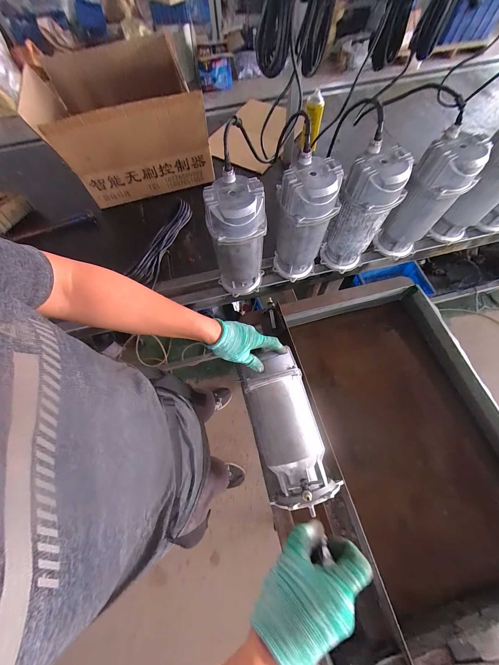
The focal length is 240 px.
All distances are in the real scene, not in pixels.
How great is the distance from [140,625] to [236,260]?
1.54 m

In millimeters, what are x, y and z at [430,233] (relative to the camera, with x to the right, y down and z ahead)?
(592, -325, 782)

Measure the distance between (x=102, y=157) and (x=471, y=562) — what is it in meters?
1.51

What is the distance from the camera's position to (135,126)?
74.3cm

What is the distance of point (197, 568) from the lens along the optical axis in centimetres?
113.4

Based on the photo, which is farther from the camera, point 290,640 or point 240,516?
point 240,516

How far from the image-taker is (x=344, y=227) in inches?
24.34

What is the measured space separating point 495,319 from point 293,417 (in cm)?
184.7

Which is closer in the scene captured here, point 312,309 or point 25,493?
point 25,493

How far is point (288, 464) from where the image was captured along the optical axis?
436 millimetres

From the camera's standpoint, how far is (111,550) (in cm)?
22.4

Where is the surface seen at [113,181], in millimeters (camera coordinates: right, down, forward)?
(-491, -547, 864)

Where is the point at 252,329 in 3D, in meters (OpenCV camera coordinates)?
(0.005, -0.007, 0.480)

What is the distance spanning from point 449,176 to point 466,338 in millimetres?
1546

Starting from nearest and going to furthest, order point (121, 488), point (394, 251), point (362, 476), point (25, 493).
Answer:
point (25, 493)
point (121, 488)
point (362, 476)
point (394, 251)

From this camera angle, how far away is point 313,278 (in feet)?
2.55

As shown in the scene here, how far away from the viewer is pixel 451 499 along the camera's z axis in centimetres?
60.4

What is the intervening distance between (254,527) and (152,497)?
1.15m

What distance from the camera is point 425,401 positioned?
2.268 feet

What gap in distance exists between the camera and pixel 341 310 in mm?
762

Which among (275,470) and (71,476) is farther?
(275,470)

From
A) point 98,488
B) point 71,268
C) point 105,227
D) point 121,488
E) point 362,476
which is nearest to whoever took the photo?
point 98,488

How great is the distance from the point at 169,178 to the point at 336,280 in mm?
726
